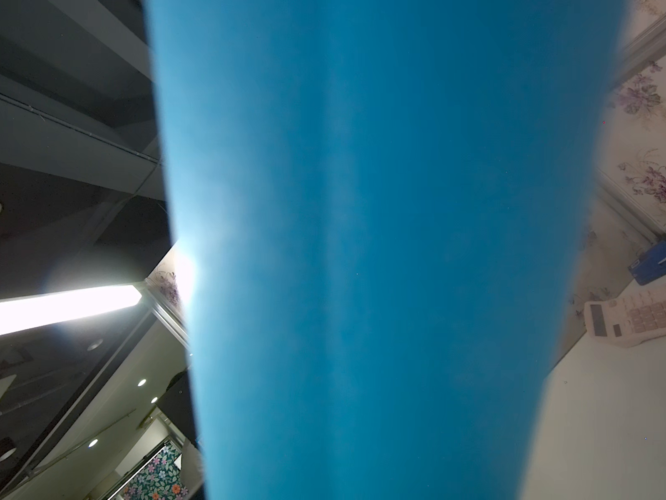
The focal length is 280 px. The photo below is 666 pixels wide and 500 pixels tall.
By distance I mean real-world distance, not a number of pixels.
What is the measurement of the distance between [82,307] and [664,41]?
1.146 metres

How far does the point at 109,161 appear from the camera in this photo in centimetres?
220.3

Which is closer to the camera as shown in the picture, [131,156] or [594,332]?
[594,332]

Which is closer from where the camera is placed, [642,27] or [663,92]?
[642,27]

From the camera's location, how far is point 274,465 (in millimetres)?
72

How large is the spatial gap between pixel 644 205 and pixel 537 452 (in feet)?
1.970

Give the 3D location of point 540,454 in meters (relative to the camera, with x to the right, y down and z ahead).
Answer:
(0.400, 0.366, 0.524)

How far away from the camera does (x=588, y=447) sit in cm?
46.3

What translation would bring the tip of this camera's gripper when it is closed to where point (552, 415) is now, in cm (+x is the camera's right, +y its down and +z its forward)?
(44.8, 26.7, 46.6)

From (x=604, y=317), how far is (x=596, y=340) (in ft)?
0.173

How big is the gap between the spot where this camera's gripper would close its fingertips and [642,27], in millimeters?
699

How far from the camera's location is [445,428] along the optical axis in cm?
6.7

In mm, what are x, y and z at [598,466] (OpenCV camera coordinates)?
(427, 323, 433)

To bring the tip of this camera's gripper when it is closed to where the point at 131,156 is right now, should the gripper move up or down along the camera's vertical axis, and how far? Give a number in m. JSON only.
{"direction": "up", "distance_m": 0.755}

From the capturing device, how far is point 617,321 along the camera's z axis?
0.551 meters

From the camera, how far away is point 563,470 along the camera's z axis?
0.472 m

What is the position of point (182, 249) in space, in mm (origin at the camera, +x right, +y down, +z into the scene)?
(-35, 0, 67)

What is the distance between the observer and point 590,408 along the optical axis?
50.6cm

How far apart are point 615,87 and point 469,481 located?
0.764 metres

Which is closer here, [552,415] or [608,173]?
[552,415]

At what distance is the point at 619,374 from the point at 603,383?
0.031 m

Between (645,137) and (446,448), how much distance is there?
811mm

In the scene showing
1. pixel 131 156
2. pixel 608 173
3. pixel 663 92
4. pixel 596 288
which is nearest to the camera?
pixel 663 92

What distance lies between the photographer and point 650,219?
2.159ft

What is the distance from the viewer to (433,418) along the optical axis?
0.221 feet

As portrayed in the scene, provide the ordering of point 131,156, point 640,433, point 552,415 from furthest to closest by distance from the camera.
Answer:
point 131,156 → point 552,415 → point 640,433
